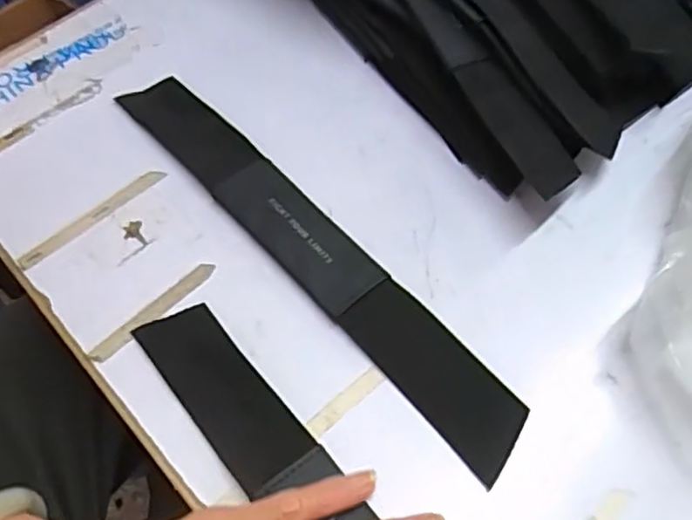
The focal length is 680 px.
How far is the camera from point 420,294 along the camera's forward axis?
0.351 metres

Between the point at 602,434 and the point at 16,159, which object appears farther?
the point at 16,159

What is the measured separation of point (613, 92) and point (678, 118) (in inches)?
2.26

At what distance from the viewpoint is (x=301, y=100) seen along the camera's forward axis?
42.5 cm

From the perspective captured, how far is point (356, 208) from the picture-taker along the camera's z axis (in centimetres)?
38.0

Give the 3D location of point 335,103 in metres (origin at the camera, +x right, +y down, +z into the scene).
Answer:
(-0.006, -0.096, 0.418)

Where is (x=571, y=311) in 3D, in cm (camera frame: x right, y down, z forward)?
(11.4, 2.6, 34.3)

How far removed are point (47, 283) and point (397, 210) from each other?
0.636 feet

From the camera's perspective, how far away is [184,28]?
0.455m

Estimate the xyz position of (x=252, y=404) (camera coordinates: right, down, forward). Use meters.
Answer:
(-0.045, 0.069, 0.322)

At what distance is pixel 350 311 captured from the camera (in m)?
0.342

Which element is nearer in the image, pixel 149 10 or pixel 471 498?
pixel 471 498

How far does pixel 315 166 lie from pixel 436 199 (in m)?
0.073

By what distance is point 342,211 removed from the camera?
380 millimetres

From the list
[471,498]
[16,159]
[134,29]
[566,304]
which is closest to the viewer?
[471,498]

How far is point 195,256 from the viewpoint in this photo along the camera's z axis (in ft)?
1.214

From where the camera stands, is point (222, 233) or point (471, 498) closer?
point (471, 498)

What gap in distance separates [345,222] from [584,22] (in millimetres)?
182

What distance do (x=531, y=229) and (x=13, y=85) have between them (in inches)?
13.28

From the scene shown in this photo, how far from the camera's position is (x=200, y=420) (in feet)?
1.059

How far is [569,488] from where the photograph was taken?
303 millimetres

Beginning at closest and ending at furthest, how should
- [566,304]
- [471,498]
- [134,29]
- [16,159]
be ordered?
[471,498]
[566,304]
[16,159]
[134,29]

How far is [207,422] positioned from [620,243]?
23.4 cm
